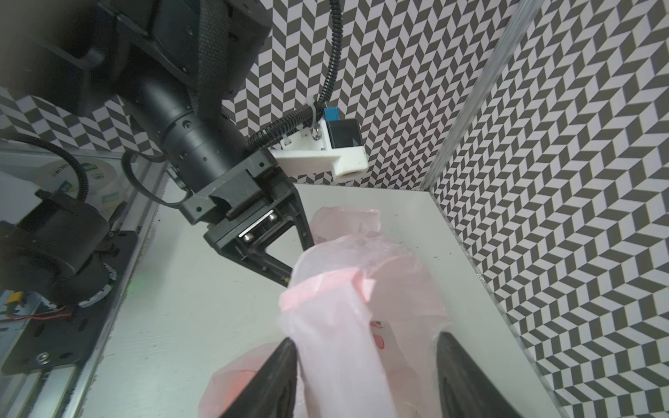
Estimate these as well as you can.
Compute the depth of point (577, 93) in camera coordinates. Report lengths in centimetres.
roughly 44.1 cm

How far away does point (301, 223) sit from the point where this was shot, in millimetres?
roughly 188 mm

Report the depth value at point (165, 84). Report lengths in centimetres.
roughly 17.0 cm

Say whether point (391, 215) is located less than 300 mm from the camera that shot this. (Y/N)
N

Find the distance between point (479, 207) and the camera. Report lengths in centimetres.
roughly 62.8 cm

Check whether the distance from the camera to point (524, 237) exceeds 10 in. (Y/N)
Y

